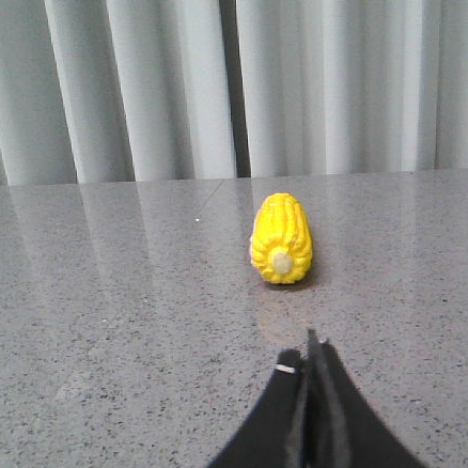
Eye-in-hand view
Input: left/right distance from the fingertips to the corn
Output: 2.0 cm left
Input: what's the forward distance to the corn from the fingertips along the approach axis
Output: about 26.7 cm
